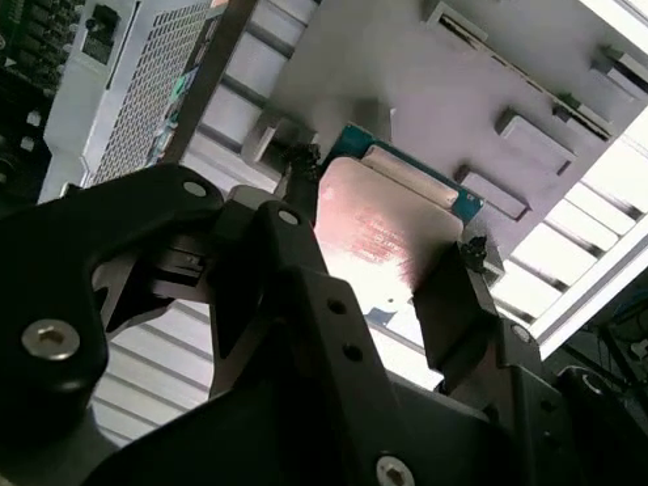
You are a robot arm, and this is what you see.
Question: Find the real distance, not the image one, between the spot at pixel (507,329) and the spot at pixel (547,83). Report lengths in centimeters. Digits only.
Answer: 28

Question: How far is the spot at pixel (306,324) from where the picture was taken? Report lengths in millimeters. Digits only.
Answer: 80

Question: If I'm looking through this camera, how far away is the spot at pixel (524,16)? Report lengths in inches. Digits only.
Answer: 13

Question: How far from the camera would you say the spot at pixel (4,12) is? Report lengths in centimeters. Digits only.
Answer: 33

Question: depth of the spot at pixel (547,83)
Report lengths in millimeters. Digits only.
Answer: 341

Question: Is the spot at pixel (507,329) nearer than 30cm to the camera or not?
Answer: yes

